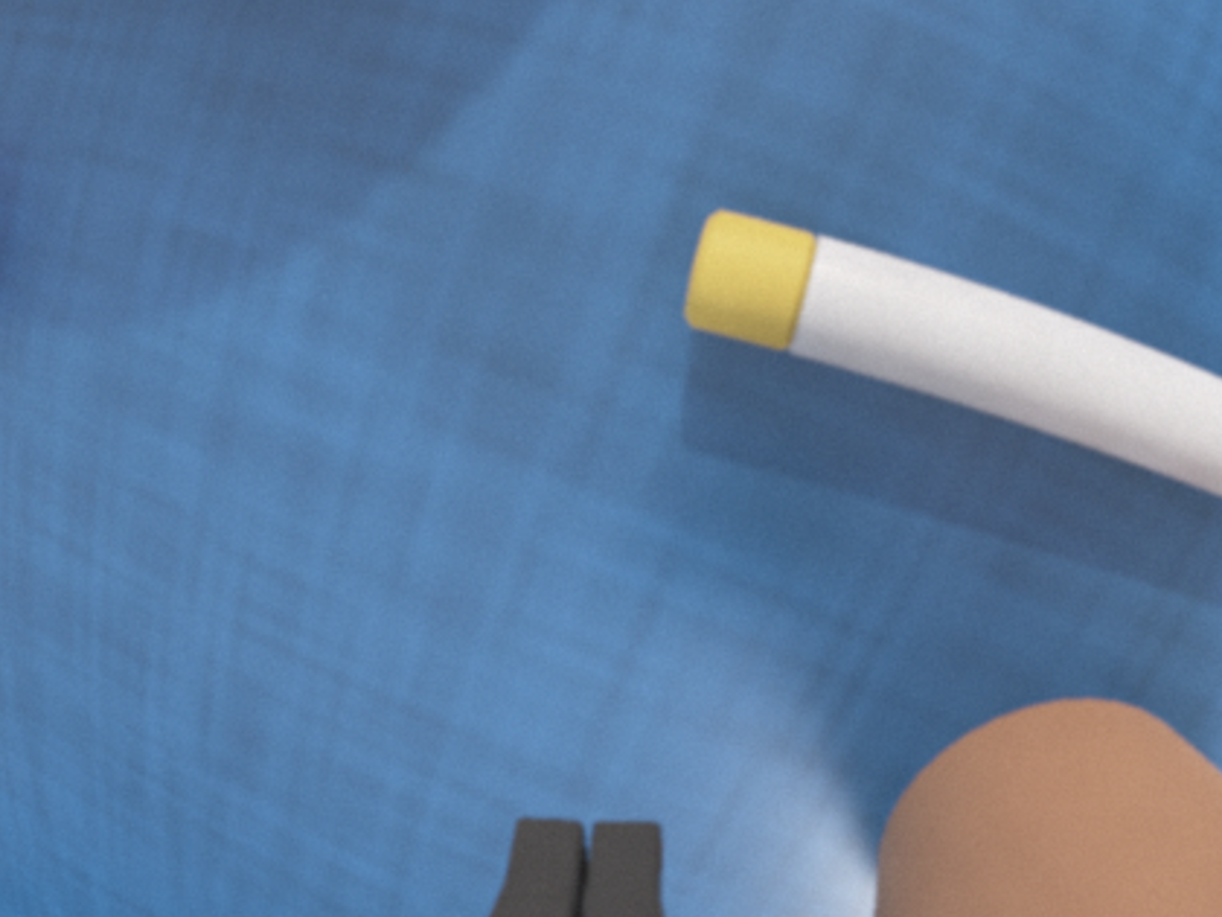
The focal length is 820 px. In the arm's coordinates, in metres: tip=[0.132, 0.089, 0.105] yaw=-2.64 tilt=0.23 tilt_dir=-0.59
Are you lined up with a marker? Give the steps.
Marker: pixel (1054, 379)
Going straight down, the gripper lands at: (644, 678)
Gap right in the image ~ 0.053 m
Gap up in the image ~ 0.051 m
Image right, in the arm's axes = (cos(yaw), sin(yaw)) = (cos(-2.64), sin(-2.64)) = (-0.877, -0.481)
Image up, in the arm's axes = (-sin(yaw), cos(yaw)) = (0.481, -0.877)
Move = gap right * image right + gap up * image up = 0.053 * (-0.877, -0.481) + 0.051 * (0.481, -0.877) = (-0.022, -0.070) m
New position = tip + move = (0.132, 0.089) + (-0.022, -0.070) = (0.110, 0.019) m
Distance to move = sqrt((-0.022)**2 + (-0.070)**2) = 0.073 m
Lined up (within 0.02 m)? 0.073 >= 0.02, so no
